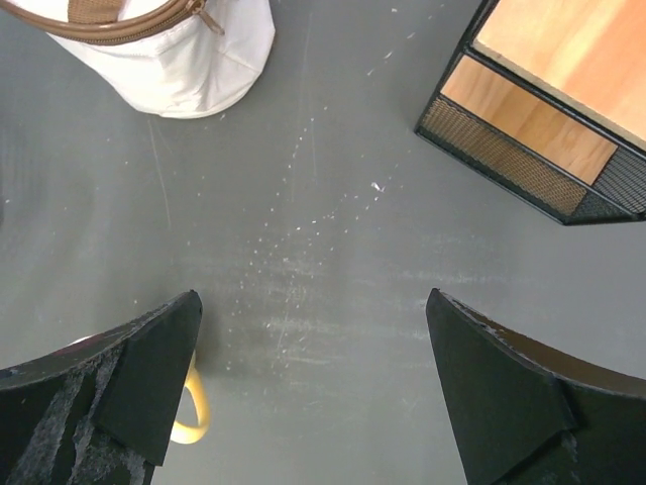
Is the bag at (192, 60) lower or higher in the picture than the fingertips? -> The bag at (192, 60) is higher in the picture.
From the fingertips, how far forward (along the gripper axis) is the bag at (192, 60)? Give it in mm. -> About 186 mm along the axis.
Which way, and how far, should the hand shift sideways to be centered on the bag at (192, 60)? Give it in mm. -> It's 84 mm left.
